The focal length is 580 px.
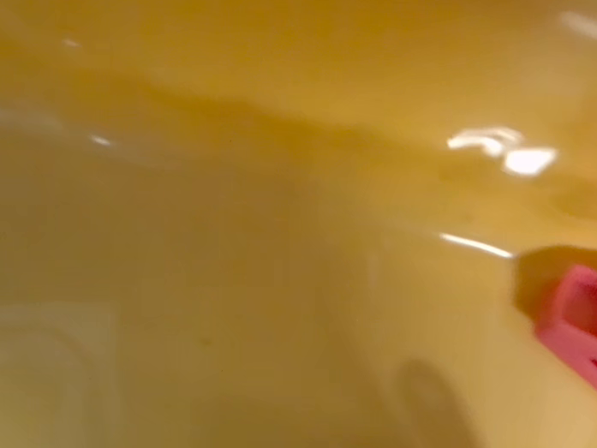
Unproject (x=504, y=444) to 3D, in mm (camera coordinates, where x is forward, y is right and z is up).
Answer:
(99, 37, -37)

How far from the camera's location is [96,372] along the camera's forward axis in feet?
0.313

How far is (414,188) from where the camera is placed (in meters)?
0.095

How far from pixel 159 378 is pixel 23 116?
0.043 m

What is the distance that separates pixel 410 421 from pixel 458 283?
24 millimetres

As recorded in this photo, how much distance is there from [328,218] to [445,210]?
0.020m

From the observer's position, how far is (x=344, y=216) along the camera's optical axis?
0.314ft

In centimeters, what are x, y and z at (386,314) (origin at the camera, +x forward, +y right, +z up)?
(9.7, 1.5, -1.5)

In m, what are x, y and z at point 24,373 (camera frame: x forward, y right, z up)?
(0.095, -0.043, -0.022)

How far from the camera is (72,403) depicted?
9.5cm

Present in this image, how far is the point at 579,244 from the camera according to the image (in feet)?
0.313

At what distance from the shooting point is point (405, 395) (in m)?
0.098

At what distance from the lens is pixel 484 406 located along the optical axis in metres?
0.098

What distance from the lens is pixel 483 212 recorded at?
95 millimetres

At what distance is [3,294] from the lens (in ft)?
0.310
